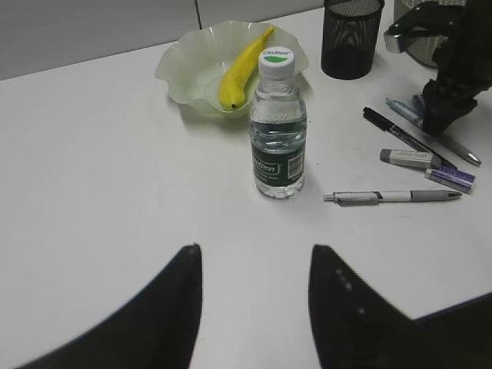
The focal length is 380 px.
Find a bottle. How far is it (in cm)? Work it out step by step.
Pixel: (278, 139)
Endpoints: (249, 122), (306, 122)
Size in pixels = 306 - 249 = 57 px
Real size ~ 5.5 cm
Depth = focal length * real size / size in pixels = 380 * 5.5 / 57 = 36.7 cm
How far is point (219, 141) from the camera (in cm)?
50.5
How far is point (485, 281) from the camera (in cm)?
34.9
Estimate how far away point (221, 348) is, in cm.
33.1
